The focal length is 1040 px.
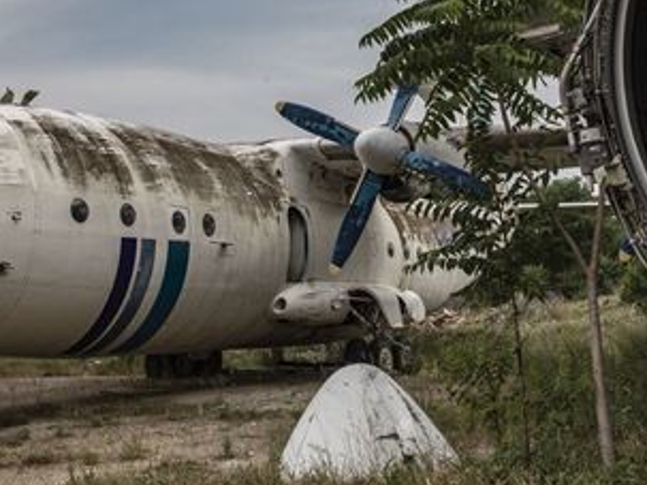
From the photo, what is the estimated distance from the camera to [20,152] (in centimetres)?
1273

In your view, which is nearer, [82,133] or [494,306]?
[494,306]

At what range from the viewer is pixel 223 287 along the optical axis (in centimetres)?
1533

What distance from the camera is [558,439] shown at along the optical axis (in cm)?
659

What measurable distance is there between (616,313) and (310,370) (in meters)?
8.86

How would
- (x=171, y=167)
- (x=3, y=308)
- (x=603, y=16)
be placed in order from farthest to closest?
(x=171, y=167), (x=3, y=308), (x=603, y=16)

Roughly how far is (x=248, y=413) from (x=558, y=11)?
7.56 m

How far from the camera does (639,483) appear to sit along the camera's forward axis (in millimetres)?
5550

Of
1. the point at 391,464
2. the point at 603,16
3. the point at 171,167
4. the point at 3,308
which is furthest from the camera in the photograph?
the point at 171,167

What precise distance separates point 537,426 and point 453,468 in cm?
93

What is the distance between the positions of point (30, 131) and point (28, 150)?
42cm

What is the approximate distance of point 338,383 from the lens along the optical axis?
785cm

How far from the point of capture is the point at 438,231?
23.7 metres

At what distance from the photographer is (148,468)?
8696 millimetres

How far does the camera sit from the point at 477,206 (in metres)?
7.55

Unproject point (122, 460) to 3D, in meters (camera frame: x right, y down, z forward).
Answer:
(-1.81, 1.95, 9.67)

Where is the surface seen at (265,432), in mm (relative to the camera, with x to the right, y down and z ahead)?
(-598, 1976, 11130)

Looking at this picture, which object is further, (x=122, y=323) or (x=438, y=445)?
(x=122, y=323)

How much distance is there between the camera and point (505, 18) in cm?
716

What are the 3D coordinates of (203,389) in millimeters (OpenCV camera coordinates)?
(-1951, 2391, 17374)

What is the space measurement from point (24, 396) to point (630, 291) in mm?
14658

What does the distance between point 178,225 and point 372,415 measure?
7.55m

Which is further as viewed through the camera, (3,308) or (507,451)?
(3,308)
